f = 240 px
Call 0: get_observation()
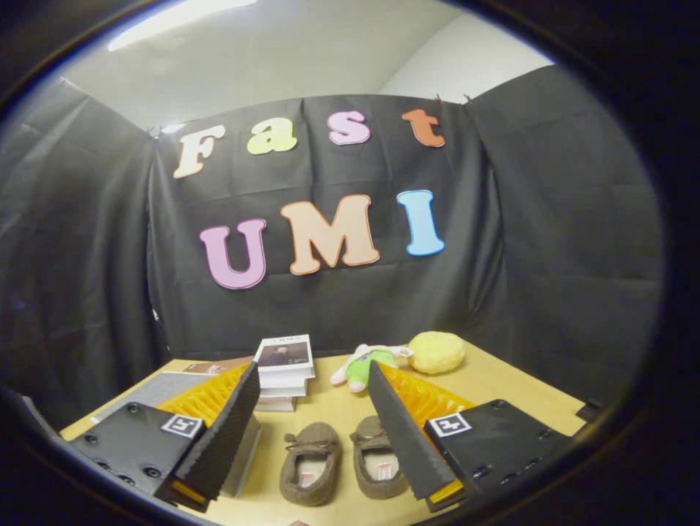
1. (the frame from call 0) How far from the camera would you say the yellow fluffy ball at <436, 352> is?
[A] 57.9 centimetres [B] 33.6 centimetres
[A]
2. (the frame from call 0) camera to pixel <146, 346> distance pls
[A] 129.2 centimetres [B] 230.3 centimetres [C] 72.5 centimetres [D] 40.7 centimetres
[C]
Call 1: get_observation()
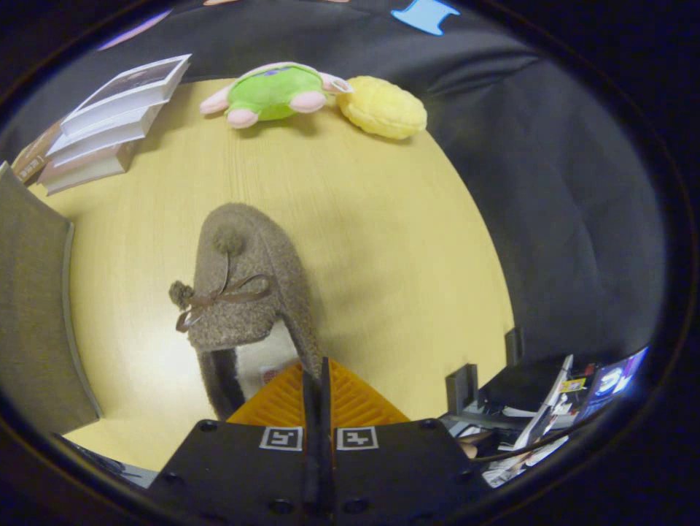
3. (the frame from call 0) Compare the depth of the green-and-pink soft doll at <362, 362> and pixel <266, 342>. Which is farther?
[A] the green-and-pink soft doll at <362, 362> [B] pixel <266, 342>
[B]
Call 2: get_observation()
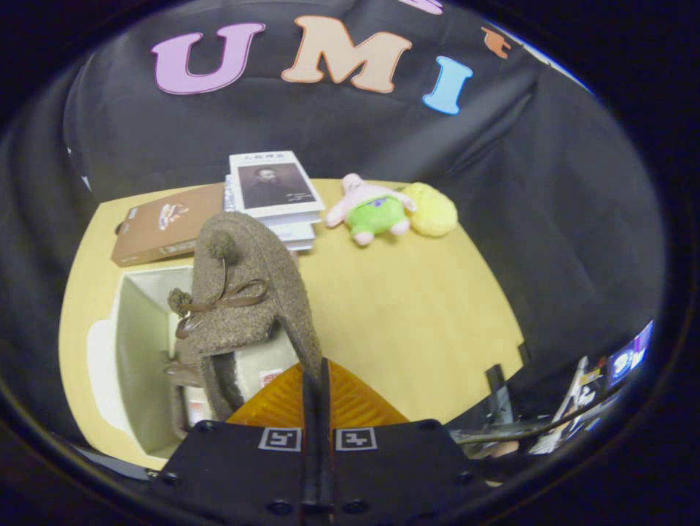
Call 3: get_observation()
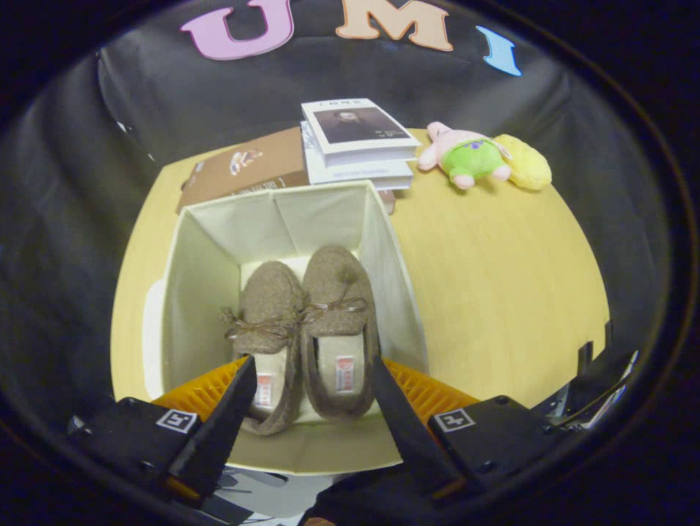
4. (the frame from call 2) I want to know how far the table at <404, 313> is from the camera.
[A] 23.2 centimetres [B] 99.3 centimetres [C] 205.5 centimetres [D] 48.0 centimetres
[D]
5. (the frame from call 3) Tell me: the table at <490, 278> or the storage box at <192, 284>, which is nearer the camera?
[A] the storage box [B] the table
[A]
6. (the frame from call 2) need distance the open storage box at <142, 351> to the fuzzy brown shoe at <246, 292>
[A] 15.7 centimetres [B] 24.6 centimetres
[B]
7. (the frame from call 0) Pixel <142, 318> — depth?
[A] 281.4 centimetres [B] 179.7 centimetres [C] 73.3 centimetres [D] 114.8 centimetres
[C]
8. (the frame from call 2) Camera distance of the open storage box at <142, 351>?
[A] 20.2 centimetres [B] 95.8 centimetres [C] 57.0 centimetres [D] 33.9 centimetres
[A]
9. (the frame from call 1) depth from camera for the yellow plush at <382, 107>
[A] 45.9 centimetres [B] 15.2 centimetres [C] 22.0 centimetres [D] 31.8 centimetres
[D]
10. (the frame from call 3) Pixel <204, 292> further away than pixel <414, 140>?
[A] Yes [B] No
[B]
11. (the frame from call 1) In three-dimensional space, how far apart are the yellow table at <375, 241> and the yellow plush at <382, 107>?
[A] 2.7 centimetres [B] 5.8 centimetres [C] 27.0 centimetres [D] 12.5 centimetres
[C]
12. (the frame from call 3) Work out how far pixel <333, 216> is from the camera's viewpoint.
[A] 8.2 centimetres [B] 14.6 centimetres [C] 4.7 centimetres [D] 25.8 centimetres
[D]
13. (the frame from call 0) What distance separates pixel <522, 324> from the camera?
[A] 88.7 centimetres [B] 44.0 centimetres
[A]
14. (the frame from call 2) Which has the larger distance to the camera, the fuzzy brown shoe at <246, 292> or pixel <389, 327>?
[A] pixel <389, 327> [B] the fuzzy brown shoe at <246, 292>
[A]
